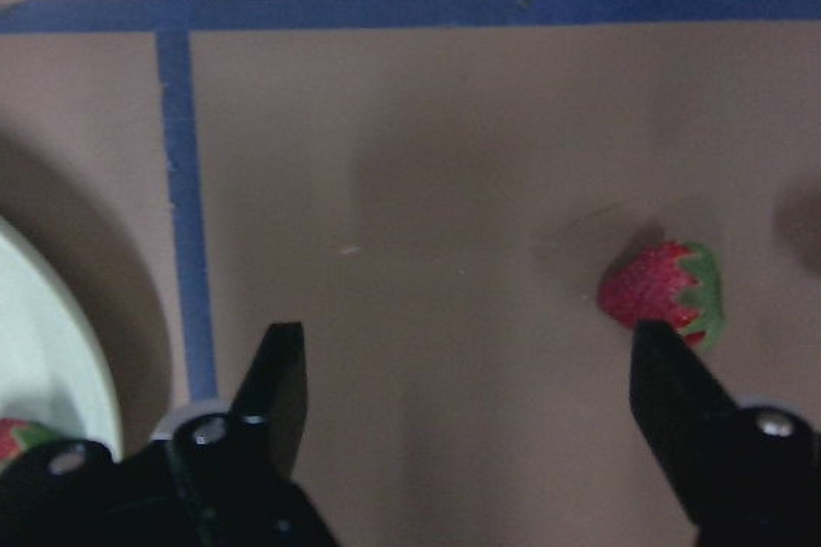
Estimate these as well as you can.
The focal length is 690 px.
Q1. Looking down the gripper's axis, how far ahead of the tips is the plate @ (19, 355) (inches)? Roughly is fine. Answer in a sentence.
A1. The approach depth from the fingertips to the plate @ (19, 355) is about 2 in.

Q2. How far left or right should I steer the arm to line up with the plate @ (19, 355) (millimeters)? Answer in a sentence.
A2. To line the gripper up with the plate @ (19, 355), it needs to move 138 mm left.

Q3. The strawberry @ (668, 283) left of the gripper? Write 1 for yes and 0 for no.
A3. 0

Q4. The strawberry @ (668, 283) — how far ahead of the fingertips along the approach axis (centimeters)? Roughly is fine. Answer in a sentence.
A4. Ignoring sideways offset, the strawberry @ (668, 283) is ahead of the fingertips along the gripper's pointing direction by 4 cm.

